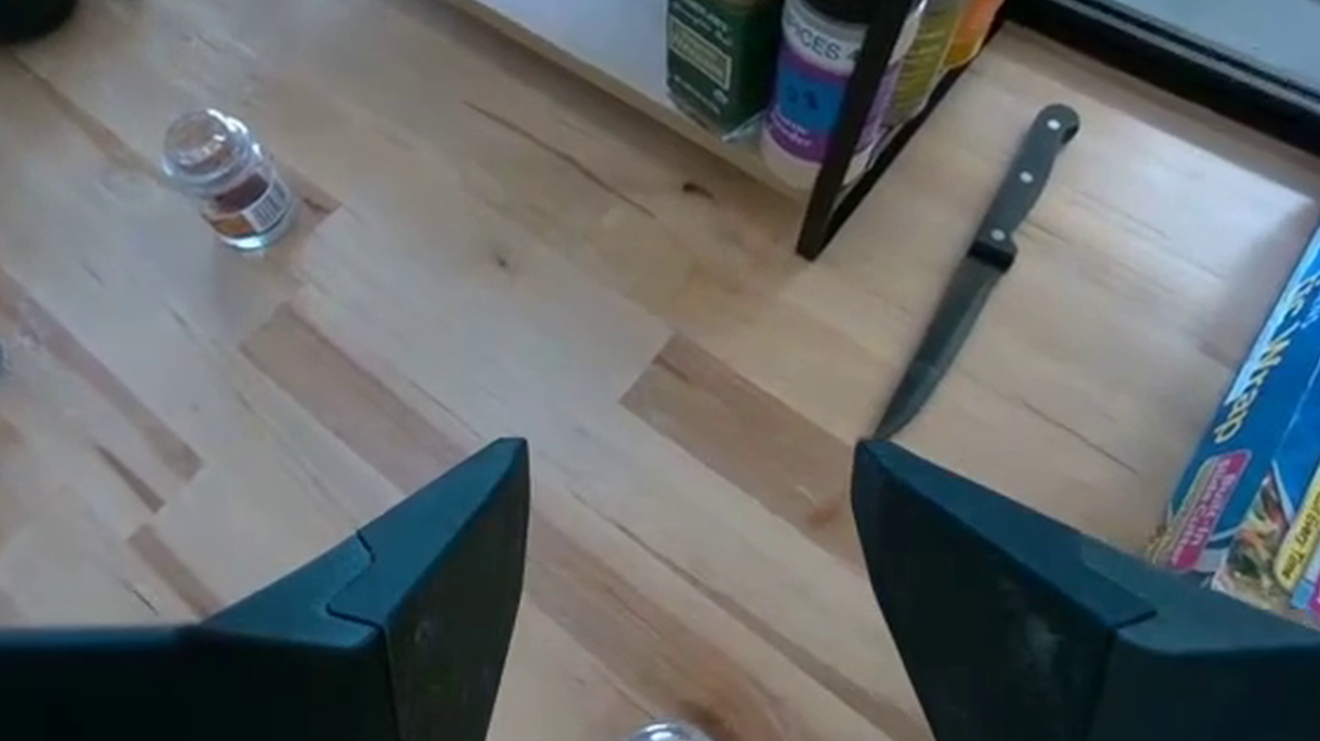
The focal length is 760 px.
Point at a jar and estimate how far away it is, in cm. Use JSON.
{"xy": [220, 170], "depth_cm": 33.7}
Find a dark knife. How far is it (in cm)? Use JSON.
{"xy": [1057, 125], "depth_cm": 38.5}
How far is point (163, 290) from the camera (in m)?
0.370
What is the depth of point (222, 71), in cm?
43.3
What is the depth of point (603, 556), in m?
0.306
